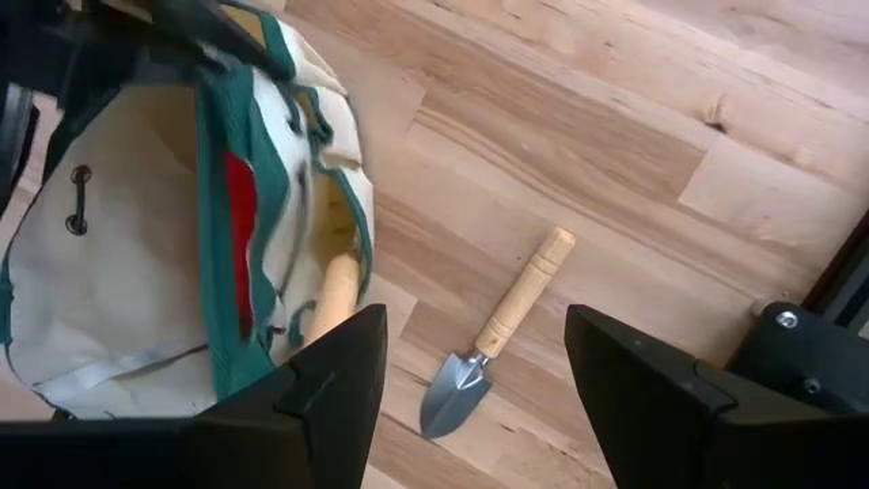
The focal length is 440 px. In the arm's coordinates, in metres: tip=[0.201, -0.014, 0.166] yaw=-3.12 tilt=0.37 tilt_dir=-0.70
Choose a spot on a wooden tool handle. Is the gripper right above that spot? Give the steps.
Wooden tool handle: pixel (550, 256)
Going straight down, the gripper lands at: (539, 245)
Offset right in the image ≈ 0.008 m
Offset up in the image ≈ -0.005 m
Image right, in the arm's axes = (cos(yaw), sin(yaw)) = (cos(-3.12), sin(-3.12)) = (-1.000, -0.022)
Image up, in the arm's axes = (-sin(yaw), cos(yaw)) = (0.022, -1.000)
Move = offset right · image right + offset up · image up = 0.008 · (-1.000, -0.022) + (-0.005) · (0.022, -1.000) = (-0.008, 0.005) m
Target = tip + move = (0.201, -0.014) + (-0.008, 0.005) = (0.193, -0.009) m
Length of the move = √((-0.008)² + 0.005²) = 0.009 m
Lined up (within 0.02 m)? 0.009 < 0.02, so yes
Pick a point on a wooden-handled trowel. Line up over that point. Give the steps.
Wooden-handled trowel: pixel (459, 385)
Going straight down, the gripper lands at: (539, 245)
Offset right in the image ≈ -0.047 m
Offset up in the image ≈ -0.093 m
Image right, in the arm's axes = (cos(yaw), sin(yaw)) = (cos(-3.12), sin(-3.12)) = (-1.000, -0.022)
Image up, in the arm's axes = (-sin(yaw), cos(yaw)) = (0.022, -1.000)
Move = offset right · image right + offset up · image up = -0.047 · (-1.000, -0.022) + (-0.093) · (0.022, -1.000) = (0.045, 0.094) m
Target = tip + move = (0.201, -0.014) + (0.045, 0.094) = (0.246, 0.080) m
Length of the move = √(0.045² + 0.094²) = 0.104 m
Already lined up (within 0.02 m)? 0.104 ≥ 0.02, so no
